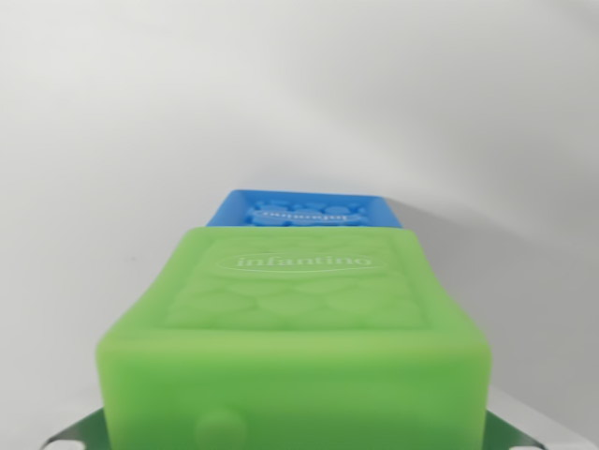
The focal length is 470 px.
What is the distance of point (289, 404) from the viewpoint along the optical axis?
0.225 feet

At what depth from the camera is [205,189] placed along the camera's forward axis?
0.533 feet

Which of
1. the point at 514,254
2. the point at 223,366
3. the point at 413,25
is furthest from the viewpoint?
the point at 514,254

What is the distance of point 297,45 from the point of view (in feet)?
0.491

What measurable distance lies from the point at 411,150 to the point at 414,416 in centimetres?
10.5

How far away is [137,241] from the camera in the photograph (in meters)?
0.167

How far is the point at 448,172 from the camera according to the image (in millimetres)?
160

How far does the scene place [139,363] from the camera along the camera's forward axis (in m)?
0.066

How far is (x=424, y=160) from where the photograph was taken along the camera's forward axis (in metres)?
0.159

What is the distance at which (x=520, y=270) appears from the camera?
0.170 meters

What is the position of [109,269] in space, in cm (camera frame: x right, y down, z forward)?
(-7.1, 1.5, 17.0)

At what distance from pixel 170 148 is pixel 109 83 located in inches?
1.07

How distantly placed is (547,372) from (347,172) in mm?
108

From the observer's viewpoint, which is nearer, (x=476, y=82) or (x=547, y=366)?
(x=476, y=82)

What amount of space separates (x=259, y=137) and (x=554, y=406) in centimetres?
15.1

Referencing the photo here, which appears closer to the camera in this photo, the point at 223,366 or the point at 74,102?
the point at 223,366

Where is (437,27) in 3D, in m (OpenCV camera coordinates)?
(0.040, -0.062, 0.148)

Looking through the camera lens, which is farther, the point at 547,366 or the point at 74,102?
the point at 547,366

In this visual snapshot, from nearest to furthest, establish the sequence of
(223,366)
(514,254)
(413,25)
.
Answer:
(223,366) → (413,25) → (514,254)

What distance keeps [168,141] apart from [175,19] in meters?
0.038

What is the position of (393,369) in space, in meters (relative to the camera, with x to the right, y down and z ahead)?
(0.012, 0.020, 0.068)

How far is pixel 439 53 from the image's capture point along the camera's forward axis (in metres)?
0.150

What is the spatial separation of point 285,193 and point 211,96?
4.0 cm
